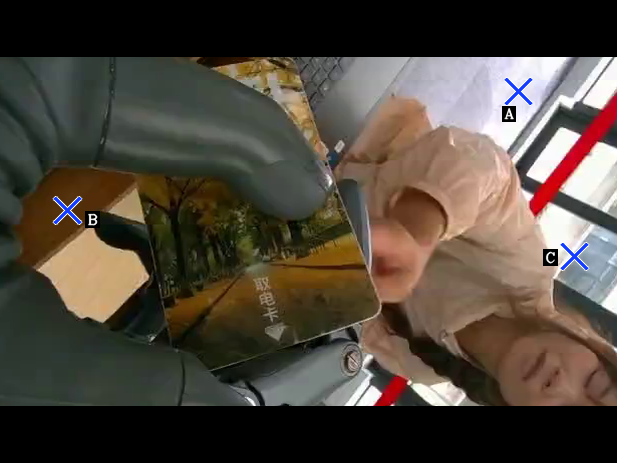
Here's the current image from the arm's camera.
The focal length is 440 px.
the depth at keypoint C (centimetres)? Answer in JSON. {"estimate_cm": 322}
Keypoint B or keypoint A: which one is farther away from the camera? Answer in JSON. {"estimate": "keypoint A"}
